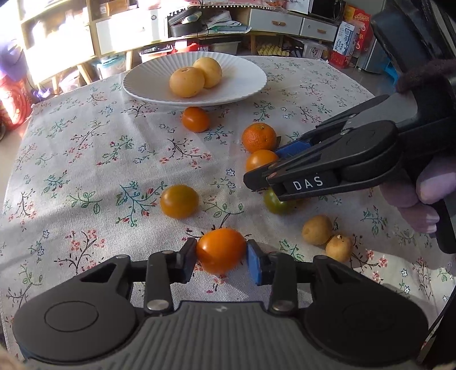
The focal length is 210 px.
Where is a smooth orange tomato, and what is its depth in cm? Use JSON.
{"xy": [221, 250], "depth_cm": 13.1}
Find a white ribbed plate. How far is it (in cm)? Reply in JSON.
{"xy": [245, 82], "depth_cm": 28.5}
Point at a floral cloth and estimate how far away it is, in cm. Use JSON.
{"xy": [85, 159], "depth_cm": 20.8}
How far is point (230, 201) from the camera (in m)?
0.192
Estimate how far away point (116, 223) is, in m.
0.171
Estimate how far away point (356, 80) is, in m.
1.342
